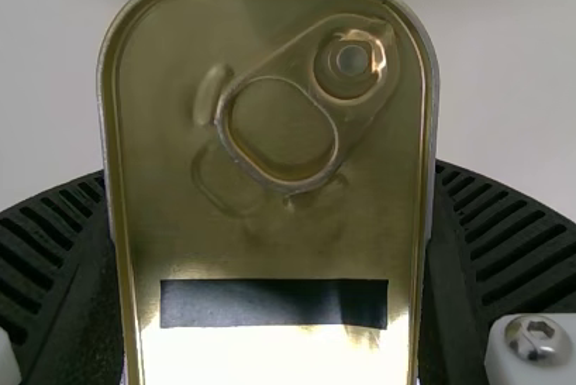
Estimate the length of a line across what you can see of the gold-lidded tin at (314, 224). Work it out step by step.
Real size ≈ 5.3 cm
Opposite edges: (111, 224), (428, 224)
Apparent size = 428 − 111 = 317 px
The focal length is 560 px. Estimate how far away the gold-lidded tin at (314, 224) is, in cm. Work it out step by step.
Distance from the camera = focal length × real size / apparent size = 560 × 5.3 / 317 = 9.4 cm
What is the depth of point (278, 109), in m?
0.090
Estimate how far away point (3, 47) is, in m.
0.200
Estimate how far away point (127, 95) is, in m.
0.089
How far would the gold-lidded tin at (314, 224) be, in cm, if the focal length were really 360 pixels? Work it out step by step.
Distance from the camera = focal length × real size / apparent size = 360 × 5.3 / 317 = 6.0 cm
